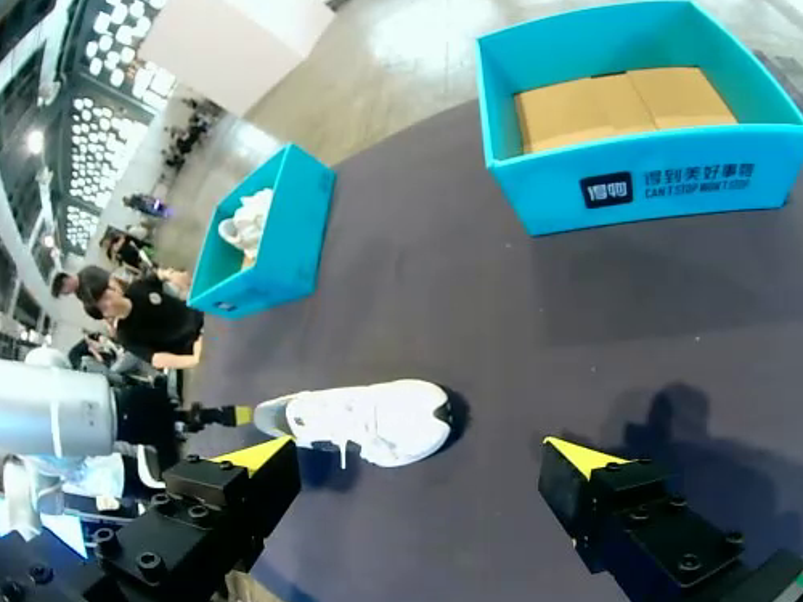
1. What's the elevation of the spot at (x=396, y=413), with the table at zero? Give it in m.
It's 0.068 meters up.
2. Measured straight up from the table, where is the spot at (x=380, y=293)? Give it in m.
It's 0.000 meters up.
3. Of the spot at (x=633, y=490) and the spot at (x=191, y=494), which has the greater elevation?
It's the spot at (x=191, y=494).
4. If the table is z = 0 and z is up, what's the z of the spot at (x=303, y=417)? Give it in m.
Its height is 0.105 meters.
